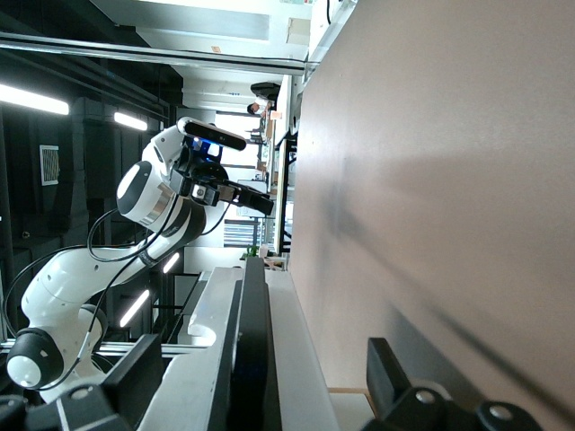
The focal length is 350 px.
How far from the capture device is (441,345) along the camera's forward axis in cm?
26.6

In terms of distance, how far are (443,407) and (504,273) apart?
13.3cm

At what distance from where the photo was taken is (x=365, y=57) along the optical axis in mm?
512

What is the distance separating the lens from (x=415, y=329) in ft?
1.018

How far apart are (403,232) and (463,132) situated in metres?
0.122

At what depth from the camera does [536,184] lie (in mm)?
183

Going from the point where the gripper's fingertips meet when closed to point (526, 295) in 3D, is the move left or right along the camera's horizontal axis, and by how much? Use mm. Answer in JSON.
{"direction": "right", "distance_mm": 138}

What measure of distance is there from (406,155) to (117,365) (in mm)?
311

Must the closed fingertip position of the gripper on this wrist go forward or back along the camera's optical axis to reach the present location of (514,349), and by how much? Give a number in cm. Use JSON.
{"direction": "forward", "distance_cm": 2.8}

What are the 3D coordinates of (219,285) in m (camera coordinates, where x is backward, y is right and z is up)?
(-0.290, -0.059, -0.058)

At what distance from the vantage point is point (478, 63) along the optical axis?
0.238 metres

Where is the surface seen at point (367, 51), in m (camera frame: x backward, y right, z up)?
(-0.498, 0.112, 0.239)

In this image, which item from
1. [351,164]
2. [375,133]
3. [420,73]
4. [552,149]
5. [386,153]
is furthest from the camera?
[351,164]

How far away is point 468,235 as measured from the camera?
0.239 meters

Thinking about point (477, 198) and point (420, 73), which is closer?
point (477, 198)

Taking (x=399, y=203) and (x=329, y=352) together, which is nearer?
(x=399, y=203)

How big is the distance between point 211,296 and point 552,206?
0.747 ft

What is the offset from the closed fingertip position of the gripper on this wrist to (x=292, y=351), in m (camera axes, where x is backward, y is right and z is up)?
(-0.033, 0.012, -0.017)

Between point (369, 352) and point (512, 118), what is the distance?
0.532 feet

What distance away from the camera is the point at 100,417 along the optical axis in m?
0.095

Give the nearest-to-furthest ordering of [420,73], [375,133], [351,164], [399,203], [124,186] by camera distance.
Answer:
[420,73] < [399,203] < [375,133] < [351,164] < [124,186]

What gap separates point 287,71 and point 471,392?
121.8cm

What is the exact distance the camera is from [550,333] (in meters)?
0.169

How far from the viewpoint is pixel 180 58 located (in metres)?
1.211

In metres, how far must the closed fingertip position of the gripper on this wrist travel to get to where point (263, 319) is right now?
0.018

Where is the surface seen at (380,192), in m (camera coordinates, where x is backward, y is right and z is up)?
(-0.419, 0.109, 0.029)
